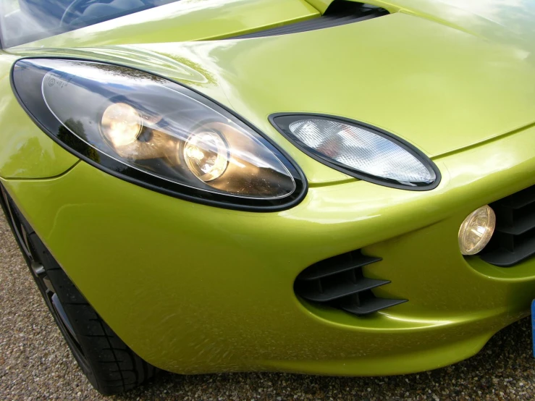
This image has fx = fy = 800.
[request] I need the actual distance from the black air vent at <343, 284> to the headlight bulb at <206, 155>, not the on-screen one. Give it in feet.
[reply] 1.0 ft
[request] what depth is the black air vent at <343, 284> at
Give it in feet.
[reply] 4.2 ft
[request] dist the round fog lamp at <476, 230> to the black headlight housing at <157, 134> (feet)?
[reply] 1.8 ft
